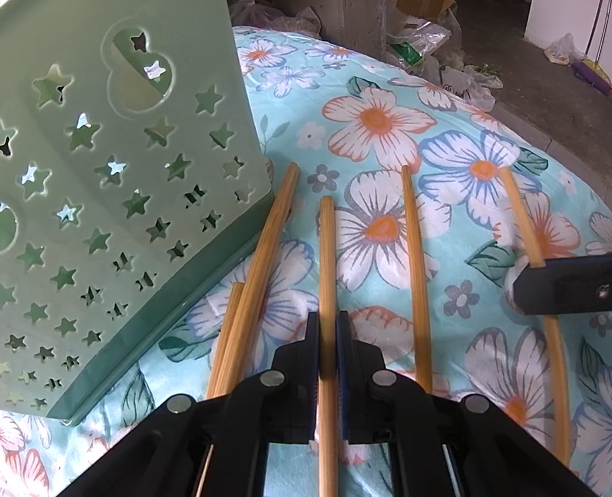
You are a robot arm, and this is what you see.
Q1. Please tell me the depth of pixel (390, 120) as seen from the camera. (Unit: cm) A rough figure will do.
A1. I'd estimate 16 centimeters.

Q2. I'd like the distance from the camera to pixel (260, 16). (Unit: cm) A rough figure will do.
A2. Roughly 48 centimeters from the viewpoint.

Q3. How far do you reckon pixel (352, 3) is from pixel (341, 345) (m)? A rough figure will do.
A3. About 0.60 meters.

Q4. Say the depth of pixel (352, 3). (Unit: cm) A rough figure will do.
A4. Looks like 42 centimeters.

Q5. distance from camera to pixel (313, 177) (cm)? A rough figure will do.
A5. 15 centimeters or so.

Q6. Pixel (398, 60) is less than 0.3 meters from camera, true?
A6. nope

